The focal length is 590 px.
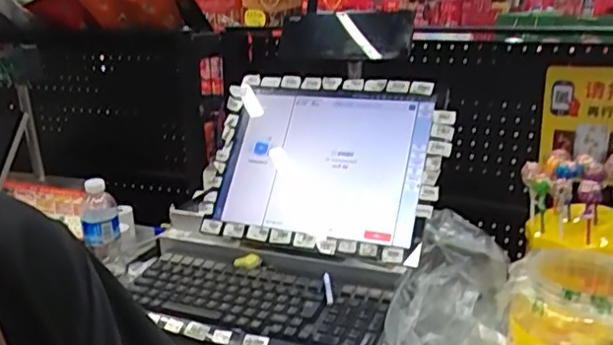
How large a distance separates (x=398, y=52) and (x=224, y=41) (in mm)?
515

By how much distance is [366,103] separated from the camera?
897 millimetres

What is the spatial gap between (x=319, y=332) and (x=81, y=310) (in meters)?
0.515

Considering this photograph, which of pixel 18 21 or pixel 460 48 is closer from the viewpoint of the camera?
pixel 460 48

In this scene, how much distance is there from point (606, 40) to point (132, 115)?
0.998 meters

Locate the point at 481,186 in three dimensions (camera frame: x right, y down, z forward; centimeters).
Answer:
(33.7, 2.8, 113.5)

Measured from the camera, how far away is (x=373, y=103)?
89.9cm

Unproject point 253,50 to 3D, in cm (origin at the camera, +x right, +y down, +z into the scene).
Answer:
(-12.2, -28.1, 135.6)

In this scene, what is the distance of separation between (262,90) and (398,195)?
308 millimetres

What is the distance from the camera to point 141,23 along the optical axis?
4.231 ft

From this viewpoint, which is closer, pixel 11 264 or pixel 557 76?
pixel 11 264

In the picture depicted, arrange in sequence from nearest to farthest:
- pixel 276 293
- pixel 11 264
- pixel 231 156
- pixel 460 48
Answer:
pixel 11 264, pixel 276 293, pixel 231 156, pixel 460 48

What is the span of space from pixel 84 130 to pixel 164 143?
9.31 inches

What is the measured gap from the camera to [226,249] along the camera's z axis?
0.897m

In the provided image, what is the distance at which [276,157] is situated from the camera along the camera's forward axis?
93.8 cm

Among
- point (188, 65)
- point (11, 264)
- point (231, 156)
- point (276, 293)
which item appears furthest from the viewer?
point (188, 65)

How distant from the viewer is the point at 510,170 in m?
1.033

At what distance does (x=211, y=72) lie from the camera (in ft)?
4.484

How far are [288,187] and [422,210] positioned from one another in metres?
0.214

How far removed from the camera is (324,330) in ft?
2.363

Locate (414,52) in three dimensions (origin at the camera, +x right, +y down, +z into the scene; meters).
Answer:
(0.221, -0.246, 1.207)

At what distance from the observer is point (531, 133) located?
1040 mm

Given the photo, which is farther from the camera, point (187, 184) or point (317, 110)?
point (187, 184)
